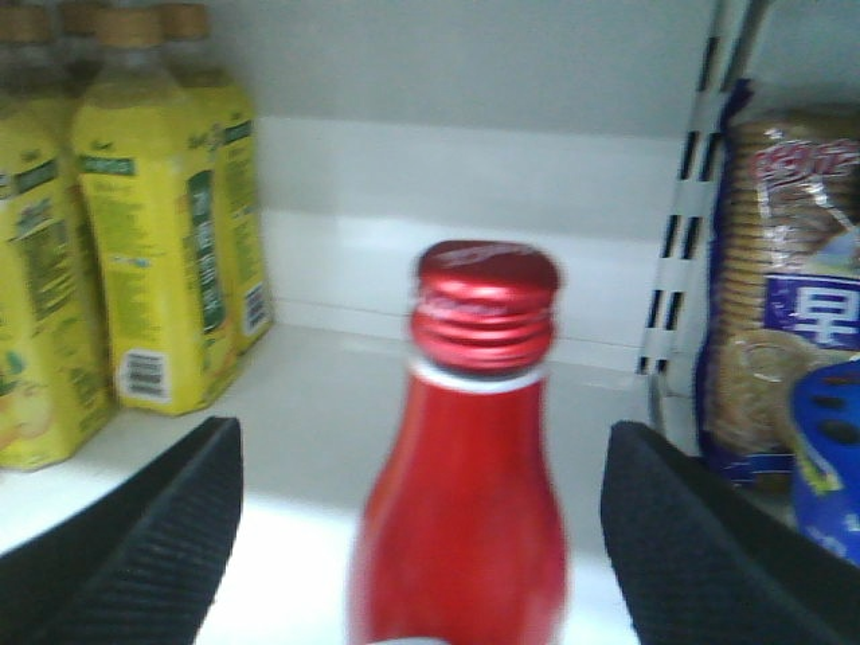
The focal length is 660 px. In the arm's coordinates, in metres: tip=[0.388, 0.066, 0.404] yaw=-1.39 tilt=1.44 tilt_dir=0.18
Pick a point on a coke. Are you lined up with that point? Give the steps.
Coke: at (464, 458)
Going straight down, the gripper lands at: (429, 524)
Error right in the image ≈ 0.007 m
Error up in the image ≈ 0.004 m
Image right, in the arm's axes = (cos(yaw), sin(yaw)) = (cos(-1.39), sin(-1.39)) = (0.180, -0.984)
Image up, in the arm's axes = (-sin(yaw), cos(yaw)) = (0.984, 0.180)
Move = error right * image right + error up * image up = 0.007 * (0.180, -0.984) + 0.004 * (0.984, 0.180) = (0.005, -0.006) m
Target = tip + move = (0.388, 0.066) + (0.005, -0.006) = (0.393, 0.060) m
Length of the move = sqrt(0.005^2 + (-0.006)^2) = 0.008 m
Lined up (within 0.02 m)? 0.008 < 0.02, so yes
